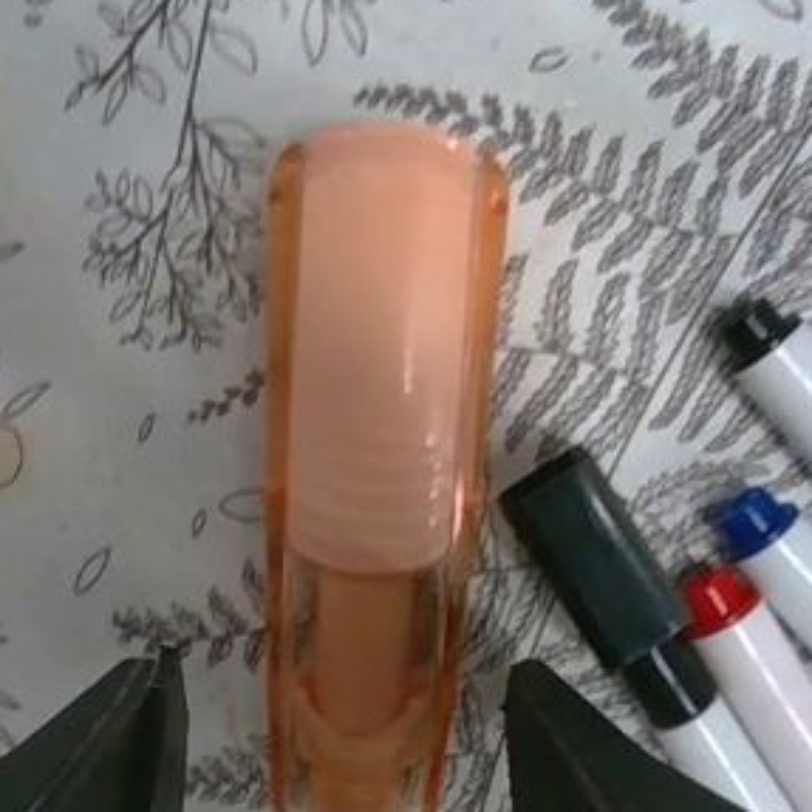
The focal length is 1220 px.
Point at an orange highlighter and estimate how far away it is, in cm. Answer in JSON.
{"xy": [389, 196], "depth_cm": 13.2}
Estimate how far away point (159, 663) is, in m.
0.144
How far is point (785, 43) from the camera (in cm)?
14.0
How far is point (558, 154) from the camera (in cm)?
14.3
